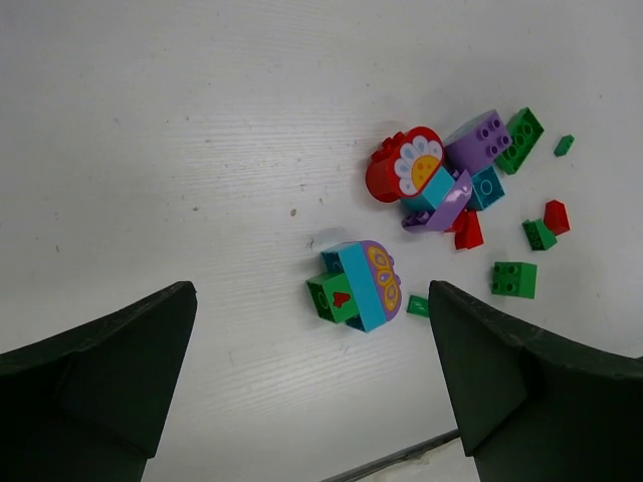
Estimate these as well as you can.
Between the small teal brick at (x=434, y=193) and the image centre, which has the larger pixel x-coordinate, the centre or the object?
=> The object.
If the gripper visits the purple brick at (x=472, y=148) and then comes home, is the homeward part of the trip rightward as seen from the wrist camera?
=> No.
Which answer, left or right, is the mistaken side of the gripper where the small teal brick at (x=434, y=193) sits in the camera view?
=> Left.
On a centred gripper, which side is a bumper pad against the purple brick at (x=472, y=148) least needed, right or left?
=> Left.
